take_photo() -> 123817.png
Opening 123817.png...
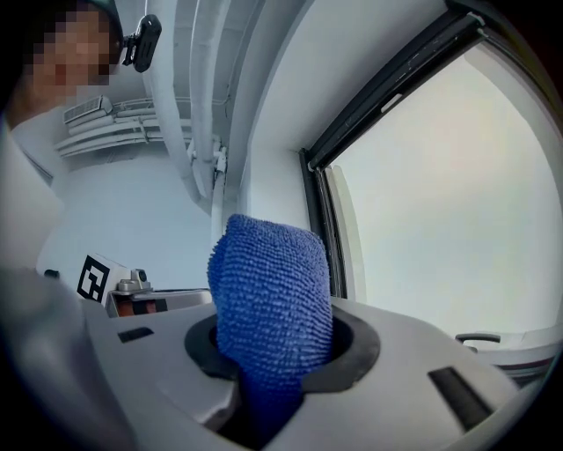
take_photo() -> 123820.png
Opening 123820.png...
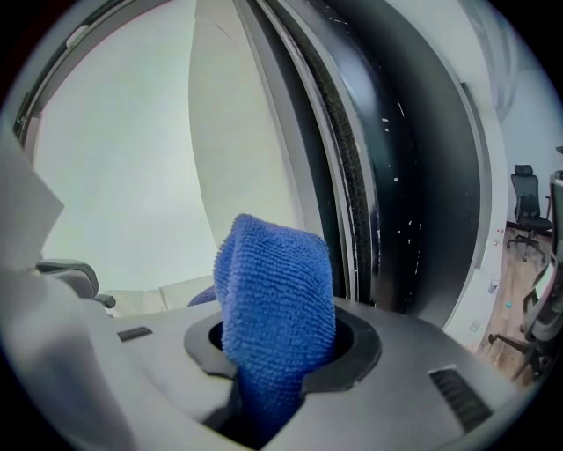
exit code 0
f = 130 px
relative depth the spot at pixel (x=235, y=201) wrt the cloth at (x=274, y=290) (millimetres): 78
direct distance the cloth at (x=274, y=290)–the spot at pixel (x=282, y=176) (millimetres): 107
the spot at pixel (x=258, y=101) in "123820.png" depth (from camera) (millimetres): 109
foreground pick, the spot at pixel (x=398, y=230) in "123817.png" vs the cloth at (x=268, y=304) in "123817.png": cloth at (x=268, y=304) in "123817.png"
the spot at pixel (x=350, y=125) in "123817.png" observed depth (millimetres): 354
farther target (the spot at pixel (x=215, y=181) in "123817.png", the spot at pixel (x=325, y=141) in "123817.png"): spot at pixel (x=215, y=181) in "123817.png"
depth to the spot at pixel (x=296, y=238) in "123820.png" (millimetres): 64
